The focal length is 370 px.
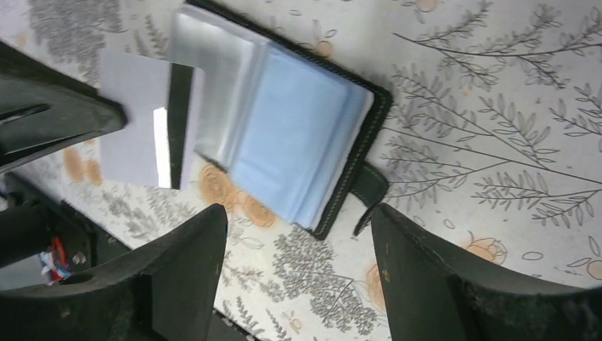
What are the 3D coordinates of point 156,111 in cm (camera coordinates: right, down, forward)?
(-8.2, -3.3, 20.7)

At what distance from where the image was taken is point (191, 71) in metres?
0.198

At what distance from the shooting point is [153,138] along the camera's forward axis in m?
0.215

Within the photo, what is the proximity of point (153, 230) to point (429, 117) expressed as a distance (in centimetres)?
26.9

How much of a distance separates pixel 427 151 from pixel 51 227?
441mm

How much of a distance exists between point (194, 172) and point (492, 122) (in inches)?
8.40

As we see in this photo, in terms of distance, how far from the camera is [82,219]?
1.346 ft

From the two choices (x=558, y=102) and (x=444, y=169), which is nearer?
(x=558, y=102)

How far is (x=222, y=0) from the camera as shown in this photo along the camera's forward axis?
0.233 meters

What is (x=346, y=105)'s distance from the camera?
0.194 metres

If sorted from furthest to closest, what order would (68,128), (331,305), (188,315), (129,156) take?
(331,305)
(129,156)
(68,128)
(188,315)

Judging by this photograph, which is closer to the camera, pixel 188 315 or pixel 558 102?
pixel 188 315

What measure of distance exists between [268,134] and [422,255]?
15.1cm

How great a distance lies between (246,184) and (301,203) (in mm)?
43

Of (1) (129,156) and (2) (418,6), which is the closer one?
(2) (418,6)

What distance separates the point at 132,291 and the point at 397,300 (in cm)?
7.4

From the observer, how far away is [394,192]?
205mm

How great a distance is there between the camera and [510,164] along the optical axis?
0.559ft

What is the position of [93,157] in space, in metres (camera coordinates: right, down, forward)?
(-0.208, -0.013, 0.366)

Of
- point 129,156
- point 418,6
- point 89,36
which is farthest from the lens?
point 89,36

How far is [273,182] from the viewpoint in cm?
23.3

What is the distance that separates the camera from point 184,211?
1.017 ft

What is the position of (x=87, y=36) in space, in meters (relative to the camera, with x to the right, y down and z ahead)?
(-0.188, -0.119, 0.320)
